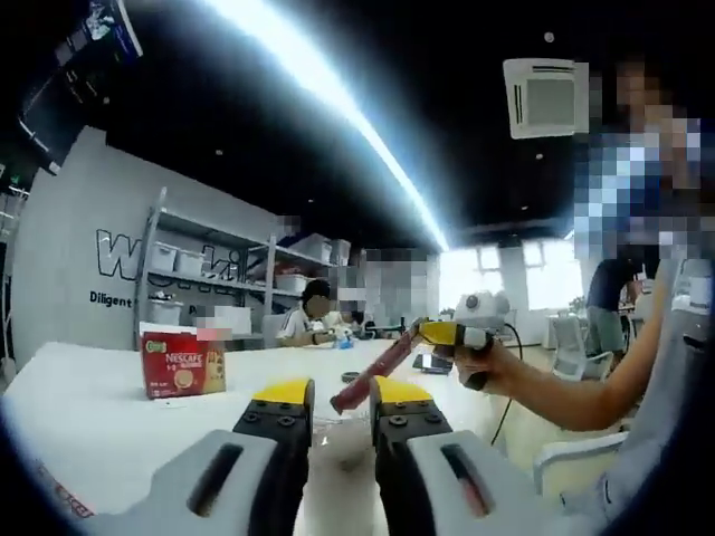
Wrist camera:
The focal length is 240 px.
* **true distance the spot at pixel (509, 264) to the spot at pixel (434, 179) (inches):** 125.3
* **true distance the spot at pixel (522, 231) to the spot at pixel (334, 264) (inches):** 166.9
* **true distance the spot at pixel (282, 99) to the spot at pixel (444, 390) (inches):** 91.8
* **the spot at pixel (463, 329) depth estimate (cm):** 25.3
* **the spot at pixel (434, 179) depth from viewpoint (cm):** 289.2
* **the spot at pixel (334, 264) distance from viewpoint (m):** 4.160
